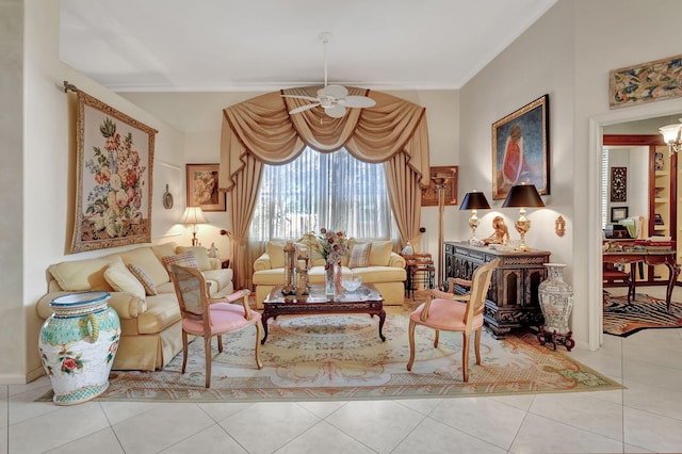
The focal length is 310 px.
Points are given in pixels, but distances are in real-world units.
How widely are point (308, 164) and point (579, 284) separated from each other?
437 cm

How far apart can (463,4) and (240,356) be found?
4.59 meters

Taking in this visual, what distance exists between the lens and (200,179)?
5.76m

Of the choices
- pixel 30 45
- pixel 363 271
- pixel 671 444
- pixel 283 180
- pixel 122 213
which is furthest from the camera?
pixel 283 180

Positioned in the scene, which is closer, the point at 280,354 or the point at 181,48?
the point at 280,354

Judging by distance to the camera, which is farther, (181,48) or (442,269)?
(442,269)

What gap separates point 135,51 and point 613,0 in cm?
585

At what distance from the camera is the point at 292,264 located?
366 cm

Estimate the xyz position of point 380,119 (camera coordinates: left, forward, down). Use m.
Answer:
(-0.71, 5.55, -1.91)

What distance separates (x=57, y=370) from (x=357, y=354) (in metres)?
2.45

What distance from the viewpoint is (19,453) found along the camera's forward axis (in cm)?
186

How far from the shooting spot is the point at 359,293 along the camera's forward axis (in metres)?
3.65

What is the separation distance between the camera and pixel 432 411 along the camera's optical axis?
7.31 ft

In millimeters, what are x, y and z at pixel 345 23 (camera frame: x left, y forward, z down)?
(-60, 3928, -2561)

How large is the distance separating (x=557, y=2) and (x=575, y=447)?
13.9 ft

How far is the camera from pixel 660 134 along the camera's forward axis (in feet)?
19.1

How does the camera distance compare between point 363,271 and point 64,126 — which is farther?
point 363,271

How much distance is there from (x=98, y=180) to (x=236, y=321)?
91.1 inches

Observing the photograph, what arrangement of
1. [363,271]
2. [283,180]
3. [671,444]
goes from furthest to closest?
[283,180], [363,271], [671,444]

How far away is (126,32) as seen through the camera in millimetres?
4074

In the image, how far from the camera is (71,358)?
2.29 m

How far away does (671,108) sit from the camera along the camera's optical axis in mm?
2764

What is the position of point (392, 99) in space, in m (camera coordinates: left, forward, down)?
(-0.94, 5.66, -2.31)
